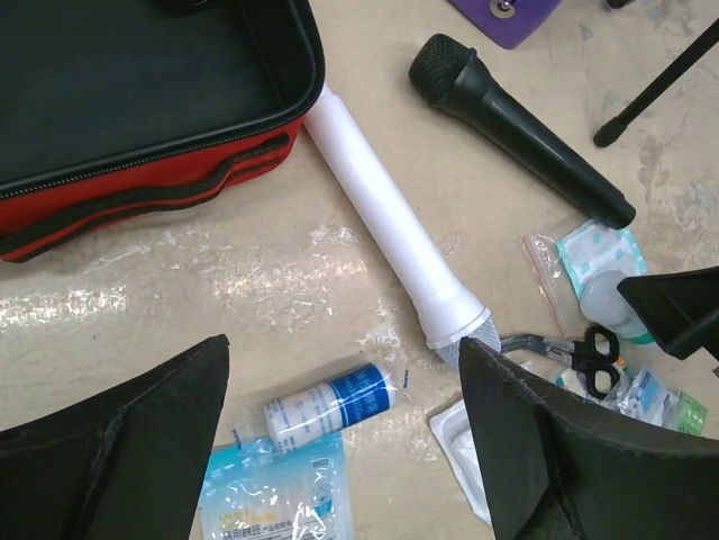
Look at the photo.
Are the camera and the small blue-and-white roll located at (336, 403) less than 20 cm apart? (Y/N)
N

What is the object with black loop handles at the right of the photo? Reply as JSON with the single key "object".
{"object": "scissors"}

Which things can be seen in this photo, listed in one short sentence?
There are two microphones, a red and black case, a wrapped roll, scissors and several small plastic packets on a beige floor.

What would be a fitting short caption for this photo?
Microphones and first-aid supplies on the floor

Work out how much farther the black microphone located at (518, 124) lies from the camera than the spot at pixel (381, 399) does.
6.1 cm more distance.

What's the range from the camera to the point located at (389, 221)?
Around 29.4 cm.

